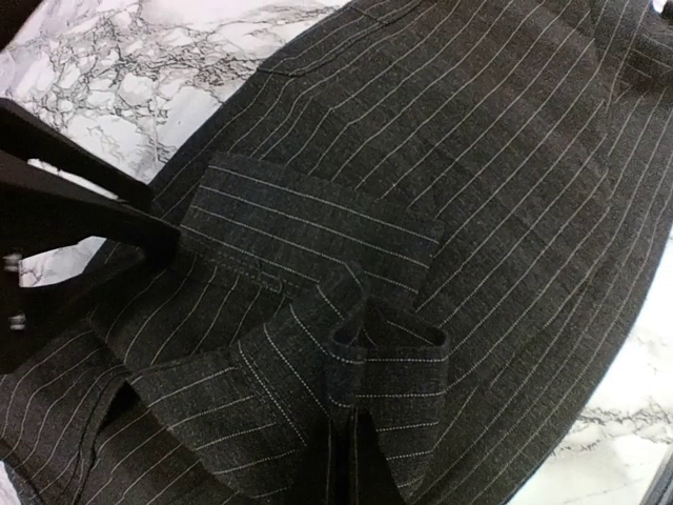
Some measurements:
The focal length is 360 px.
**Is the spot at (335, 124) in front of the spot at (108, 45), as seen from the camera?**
yes

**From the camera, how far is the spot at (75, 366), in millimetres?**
147

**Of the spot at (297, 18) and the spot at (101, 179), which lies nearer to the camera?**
spot at (101, 179)

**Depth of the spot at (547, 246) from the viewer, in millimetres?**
145

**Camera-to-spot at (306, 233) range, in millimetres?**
157

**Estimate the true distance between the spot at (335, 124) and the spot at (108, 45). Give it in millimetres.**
222

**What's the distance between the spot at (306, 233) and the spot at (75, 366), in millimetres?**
137

